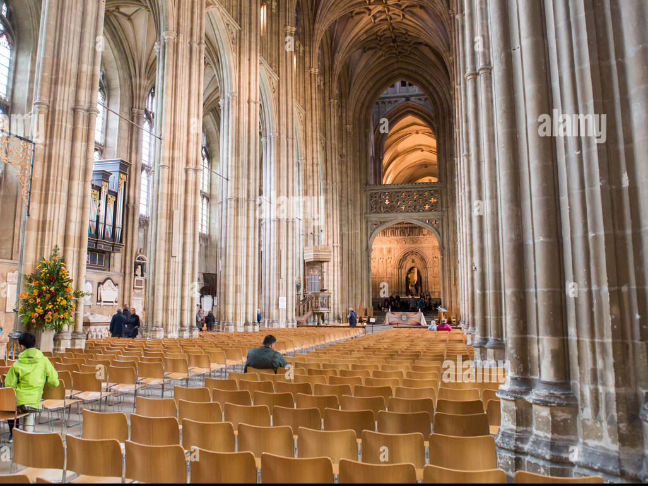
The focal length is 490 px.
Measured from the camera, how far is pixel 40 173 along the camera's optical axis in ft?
33.6

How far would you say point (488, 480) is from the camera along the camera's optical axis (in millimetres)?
2220

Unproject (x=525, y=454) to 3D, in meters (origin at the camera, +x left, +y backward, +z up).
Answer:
(-1.50, -3.77, -1.58)

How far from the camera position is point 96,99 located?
11.3 m

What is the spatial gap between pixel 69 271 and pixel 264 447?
894 cm

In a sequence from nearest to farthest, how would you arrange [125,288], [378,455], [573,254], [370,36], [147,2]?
1. [378,455]
2. [573,254]
3. [147,2]
4. [125,288]
5. [370,36]

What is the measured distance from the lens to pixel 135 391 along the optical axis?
6290 millimetres

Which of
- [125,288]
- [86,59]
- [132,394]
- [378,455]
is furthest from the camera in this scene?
[125,288]

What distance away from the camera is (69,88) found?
35.0 feet

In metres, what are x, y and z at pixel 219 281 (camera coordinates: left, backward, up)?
(4.32, -19.89, -1.58)

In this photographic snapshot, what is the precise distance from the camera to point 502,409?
4.14 meters

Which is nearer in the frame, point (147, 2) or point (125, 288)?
point (147, 2)

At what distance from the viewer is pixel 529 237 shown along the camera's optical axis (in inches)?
174

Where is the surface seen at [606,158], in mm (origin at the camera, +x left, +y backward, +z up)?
(-2056, -3712, 622)

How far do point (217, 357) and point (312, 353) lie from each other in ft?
6.39

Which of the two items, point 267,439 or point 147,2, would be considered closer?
point 267,439

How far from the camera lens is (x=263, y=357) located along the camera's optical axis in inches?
250

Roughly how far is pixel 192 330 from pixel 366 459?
527 inches

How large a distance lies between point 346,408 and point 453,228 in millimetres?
31770

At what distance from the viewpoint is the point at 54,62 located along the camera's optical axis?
34.6ft

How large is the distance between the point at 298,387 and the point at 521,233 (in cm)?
266

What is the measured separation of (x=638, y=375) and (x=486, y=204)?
5606mm

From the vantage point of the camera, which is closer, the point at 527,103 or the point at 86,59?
the point at 527,103
